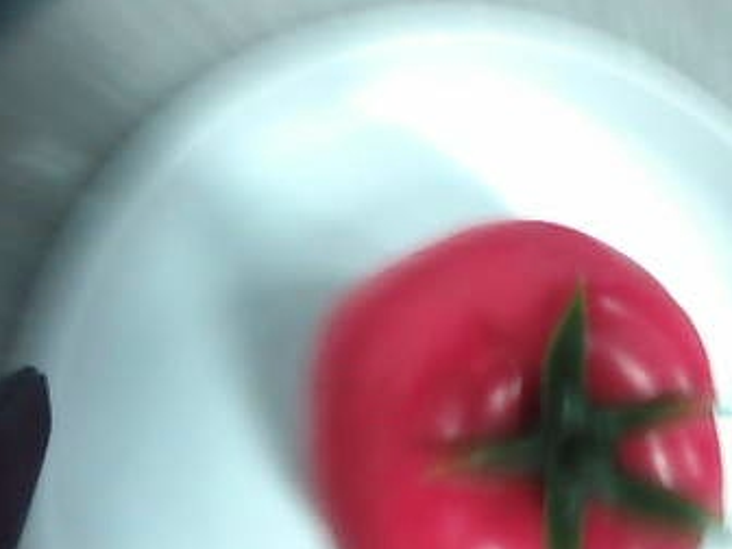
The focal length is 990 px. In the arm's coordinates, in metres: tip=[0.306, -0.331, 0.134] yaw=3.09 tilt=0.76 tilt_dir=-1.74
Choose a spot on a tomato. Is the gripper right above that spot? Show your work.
Tomato: pixel (515, 530)
Spot straight below the gripper: (399, 427)
Gap right in the picture ≈ 0.019 m
Gap up in the picture ≈ -0.015 m
Picture right, in the arm's axes = (cos(yaw), sin(yaw)) = (cos(3.09), sin(3.09)) = (-0.999, 0.052)
Picture up, in the arm's axes = (-sin(yaw), cos(yaw)) = (-0.052, -0.999)
Move = gap right × picture right + gap up × picture up = 0.019 × (-0.999, 0.052) + (-0.015) × (-0.052, -0.999) = (-0.018, 0.016) m
New position = tip + move = (0.306, -0.331) + (-0.018, 0.016) = (0.288, -0.315) m
Length of the move = √((-0.018)² + 0.016²) = 0.024 m
Lined up (within 0.02 m)? 0.024 ≥ 0.02, so no
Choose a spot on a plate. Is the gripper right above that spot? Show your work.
Plate: pixel (373, 133)
Spot straight below the gripper: (399, 427)
Gap right in the picture ≈ -0.001 m
Gap up in the picture ≈ 0.075 m
Picture right, in the arm's axes = (cos(yaw), sin(yaw)) = (cos(3.09), sin(3.09)) = (-0.999, 0.052)
Picture up, in the arm's axes = (-sin(yaw), cos(yaw)) = (-0.052, -0.999)
Move = gap right × picture right + gap up × picture up = -0.001 × (-0.999, 0.052) + 0.075 × (-0.052, -0.999) = (-0.003, -0.075) m
New position = tip + move = (0.306, -0.331) + (-0.003, -0.075) = (0.303, -0.406) m
Length of the move = √((-0.003)² + (-0.075)²) = 0.075 m
Lined up (within 0.02 m)? 0.075 ≥ 0.02, so no
